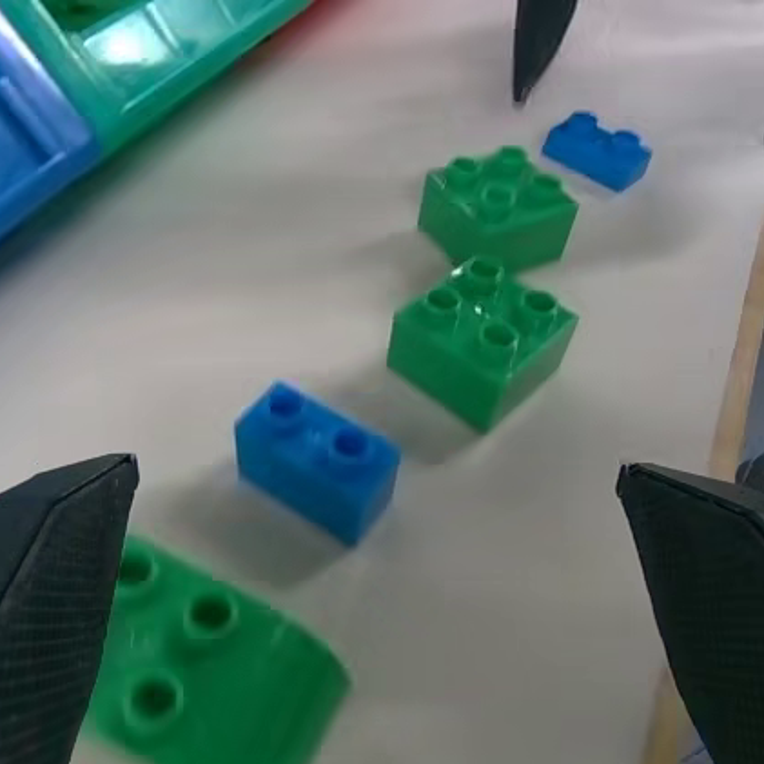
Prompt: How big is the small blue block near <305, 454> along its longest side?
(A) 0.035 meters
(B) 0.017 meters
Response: A

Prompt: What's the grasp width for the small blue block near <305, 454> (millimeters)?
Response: 23 millimeters

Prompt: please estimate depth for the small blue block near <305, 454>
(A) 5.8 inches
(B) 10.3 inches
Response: A

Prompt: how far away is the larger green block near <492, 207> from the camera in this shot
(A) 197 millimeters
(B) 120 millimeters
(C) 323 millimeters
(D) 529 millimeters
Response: A

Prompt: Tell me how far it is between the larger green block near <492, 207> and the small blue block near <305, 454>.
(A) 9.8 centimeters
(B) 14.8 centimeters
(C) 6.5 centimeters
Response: A

